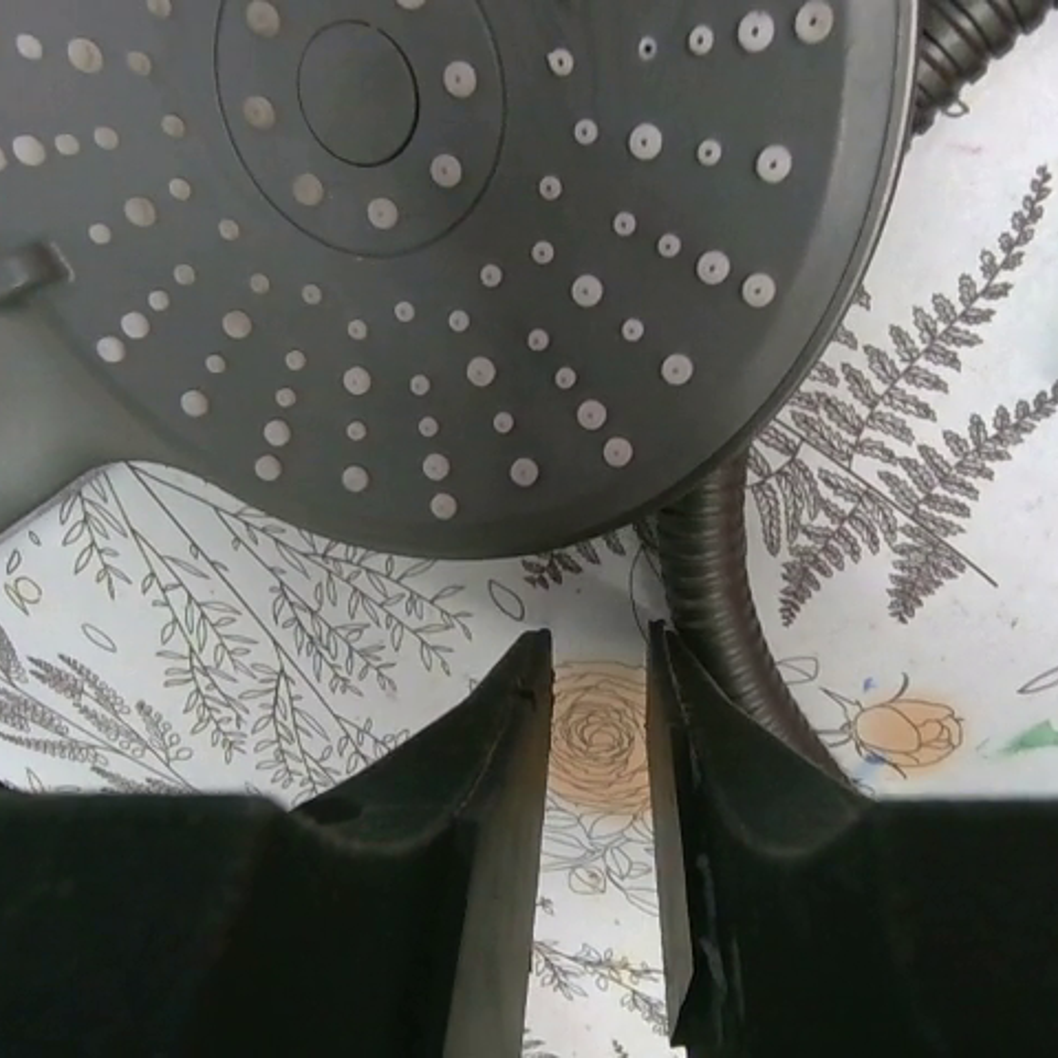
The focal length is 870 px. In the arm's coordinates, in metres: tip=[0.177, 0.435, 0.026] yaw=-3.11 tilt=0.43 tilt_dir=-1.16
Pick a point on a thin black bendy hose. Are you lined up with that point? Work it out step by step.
Thin black bendy hose: pixel (713, 578)
Spot straight below the gripper: (607, 622)
Gap right in the image ≈ 0.019 m
Gap up in the image ≈ 0.019 m
Image right, in the arm's axes = (cos(yaw), sin(yaw)) = (cos(-3.11), sin(-3.11)) = (-1.000, -0.032)
Image up, in the arm's axes = (-sin(yaw), cos(yaw)) = (0.032, -1.000)
Move = gap right * image right + gap up * image up = 0.019 * (-1.000, -0.032) + 0.019 * (0.032, -1.000) = (-0.018, -0.020) m
Goal = tip + move = (0.177, 0.435) + (-0.018, -0.020) = (0.159, 0.415) m
Distance to move = sqrt((-0.018)^2 + (-0.020)^2) = 0.027 m
Lined up (within 0.02 m)? 0.027 >= 0.02, so no
